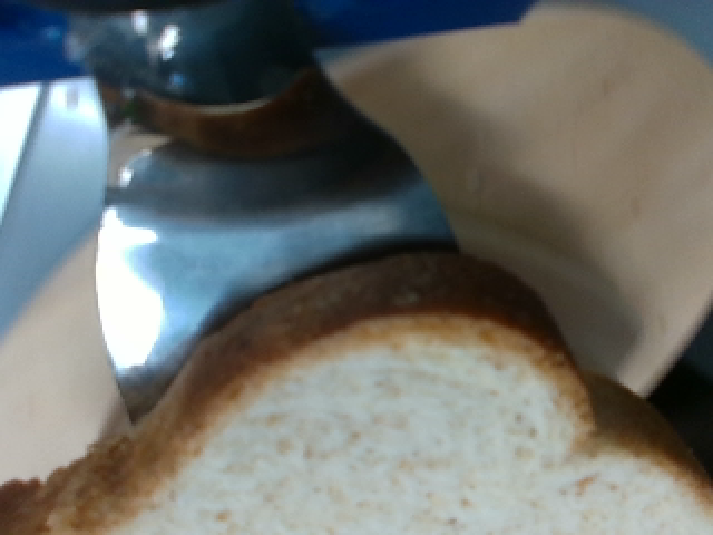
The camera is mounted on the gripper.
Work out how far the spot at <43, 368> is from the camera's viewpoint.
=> 0.142 metres
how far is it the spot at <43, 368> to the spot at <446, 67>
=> 0.102 metres
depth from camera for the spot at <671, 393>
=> 0.180 metres
